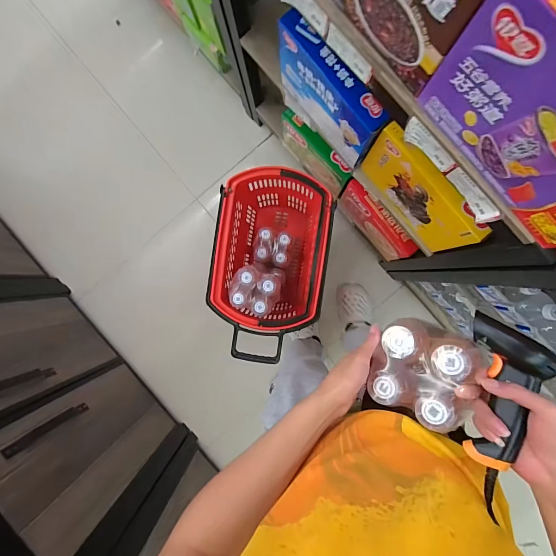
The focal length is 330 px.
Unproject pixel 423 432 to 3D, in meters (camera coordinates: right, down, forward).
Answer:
(0.186, 0.199, 0.425)

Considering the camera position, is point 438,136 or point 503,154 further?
point 438,136

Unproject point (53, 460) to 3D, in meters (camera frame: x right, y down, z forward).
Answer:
(-0.575, 0.468, 0.849)

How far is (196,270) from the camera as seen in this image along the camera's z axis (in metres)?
2.135

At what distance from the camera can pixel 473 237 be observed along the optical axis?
634 mm

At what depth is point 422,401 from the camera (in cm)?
41.9

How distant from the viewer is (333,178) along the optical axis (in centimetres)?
107.4

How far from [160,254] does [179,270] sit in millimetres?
158

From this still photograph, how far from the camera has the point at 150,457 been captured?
1125 millimetres

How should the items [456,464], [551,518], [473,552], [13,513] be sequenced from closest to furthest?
[473,552], [551,518], [456,464], [13,513]

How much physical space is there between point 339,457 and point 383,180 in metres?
0.625

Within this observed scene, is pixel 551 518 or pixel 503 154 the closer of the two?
pixel 551 518

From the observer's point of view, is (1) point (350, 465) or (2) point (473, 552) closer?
(2) point (473, 552)

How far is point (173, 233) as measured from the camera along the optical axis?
7.141 feet

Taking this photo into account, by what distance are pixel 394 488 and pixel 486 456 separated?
0.392ft

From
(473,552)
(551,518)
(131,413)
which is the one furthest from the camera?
(131,413)

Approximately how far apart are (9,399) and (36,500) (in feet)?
0.890

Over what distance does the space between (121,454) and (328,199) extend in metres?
1.004

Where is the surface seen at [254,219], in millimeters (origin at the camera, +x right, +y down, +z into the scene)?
(-94, -232, 1316)

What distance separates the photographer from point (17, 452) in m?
0.800

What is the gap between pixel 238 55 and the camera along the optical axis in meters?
0.967

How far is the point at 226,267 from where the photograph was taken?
104.9cm

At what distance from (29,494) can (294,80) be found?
1.117 meters
